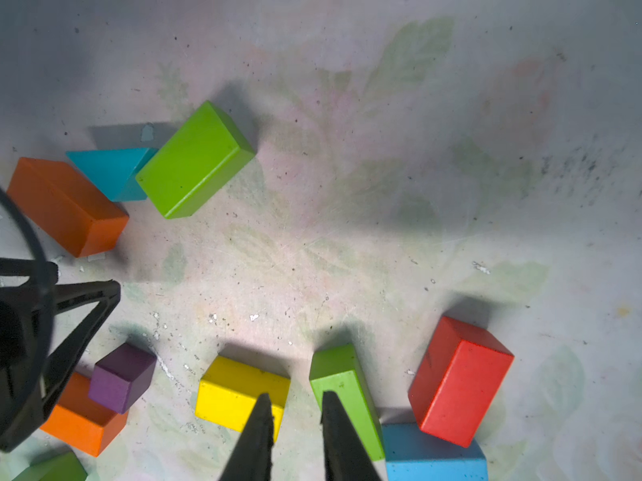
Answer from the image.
In the gripper frame, the vertical correction needed to align with the green block located at x=208, y=151 is 6.5 centimetres up.
In the gripper frame, the vertical correction needed to align with the light-blue block located at x=422, y=456 is 9.7 centimetres down.
Along where the gripper points, the separation between its tips and the red block located at x=468, y=361 is 4.5 centimetres.
Laterally, the green block located at x=208, y=151 lies away from the gripper tips by 4.5 centimetres left.
Measured left/right from the fingertips, the light-blue block located at x=422, y=456 sits 8.2 centimetres right.
Looking down the gripper's axis, the fingertips are behind the light-blue block located at x=422, y=456 by 3.4 centimetres.
